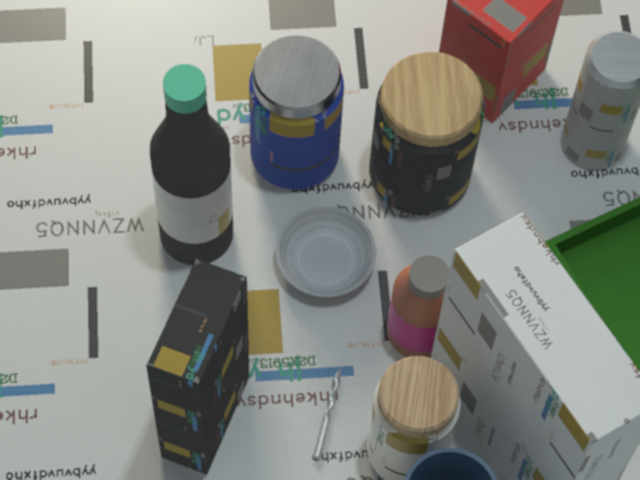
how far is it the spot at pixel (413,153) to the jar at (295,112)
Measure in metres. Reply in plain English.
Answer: Straight-line distance, the spot at pixel (413,153) to the jar at (295,112): 0.1 m.
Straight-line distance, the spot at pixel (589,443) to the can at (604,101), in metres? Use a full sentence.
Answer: Measured point to point, the spot at pixel (589,443) and the can at (604,101) are 0.3 m apart.
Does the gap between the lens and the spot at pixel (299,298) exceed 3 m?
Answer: no
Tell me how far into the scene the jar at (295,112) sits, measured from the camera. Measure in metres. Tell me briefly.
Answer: The depth of the jar at (295,112) is 1.3 m.
